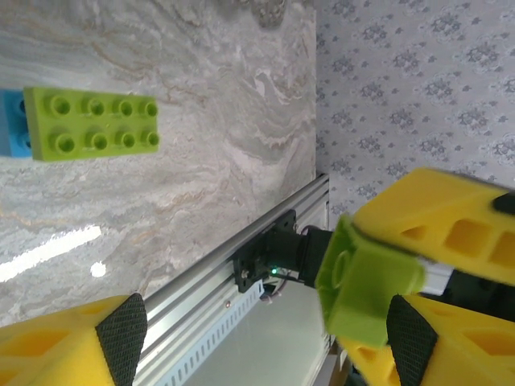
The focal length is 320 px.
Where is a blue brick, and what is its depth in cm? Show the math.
Pixel: (11, 122)
Edges: (15, 90), (15, 157)
Apparent size = 157 − 90 = 67 px
True size ≈ 3.1 cm
Depth = focal length × true size / apparent size = 320 × 3.1 / 67 = 14.8 cm
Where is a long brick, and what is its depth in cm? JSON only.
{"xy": [90, 122], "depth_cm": 14.8}
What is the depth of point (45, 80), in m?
0.223
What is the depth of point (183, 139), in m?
0.348
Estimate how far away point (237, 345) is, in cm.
50.4
